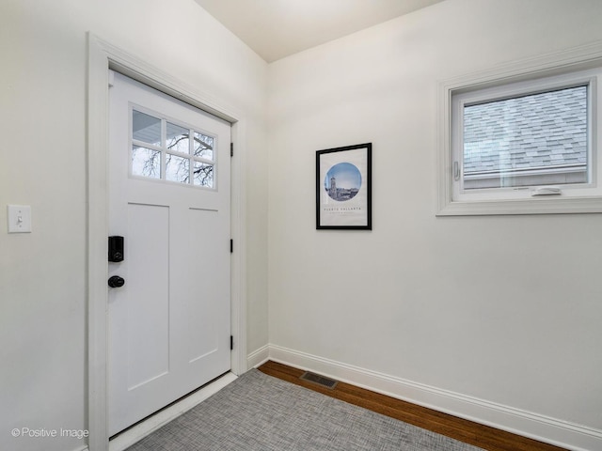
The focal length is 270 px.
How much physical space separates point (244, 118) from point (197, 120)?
43 cm

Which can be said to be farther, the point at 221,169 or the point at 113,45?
the point at 221,169

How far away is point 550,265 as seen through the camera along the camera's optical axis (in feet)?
5.18

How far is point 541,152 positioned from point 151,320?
104 inches

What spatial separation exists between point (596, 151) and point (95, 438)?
10.1 ft

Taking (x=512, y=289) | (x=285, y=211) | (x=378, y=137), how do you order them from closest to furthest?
(x=512, y=289), (x=378, y=137), (x=285, y=211)

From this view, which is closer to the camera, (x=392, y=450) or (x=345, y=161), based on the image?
(x=392, y=450)

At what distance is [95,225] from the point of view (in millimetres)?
1363

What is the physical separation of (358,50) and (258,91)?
0.92 meters

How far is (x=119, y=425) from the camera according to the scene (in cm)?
152

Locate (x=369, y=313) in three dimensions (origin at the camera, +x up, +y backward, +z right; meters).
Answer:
(-0.67, -2.08, 0.52)

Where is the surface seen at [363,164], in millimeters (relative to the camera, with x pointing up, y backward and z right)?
(471, -2113, 485)

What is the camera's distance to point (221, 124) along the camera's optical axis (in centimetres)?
216

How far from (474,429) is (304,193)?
1968 millimetres

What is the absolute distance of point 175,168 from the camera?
72.4 inches

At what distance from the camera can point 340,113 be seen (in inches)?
87.2

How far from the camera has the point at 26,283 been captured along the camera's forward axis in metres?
1.17

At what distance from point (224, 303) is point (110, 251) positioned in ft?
3.12

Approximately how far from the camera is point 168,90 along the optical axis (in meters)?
1.74

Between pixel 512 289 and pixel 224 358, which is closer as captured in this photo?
pixel 512 289

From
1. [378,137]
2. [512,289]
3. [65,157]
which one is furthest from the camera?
[378,137]

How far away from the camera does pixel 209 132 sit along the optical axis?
2.06 meters

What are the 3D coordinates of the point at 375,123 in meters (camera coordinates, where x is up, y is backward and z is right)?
(0.78, -2.07, 0.57)
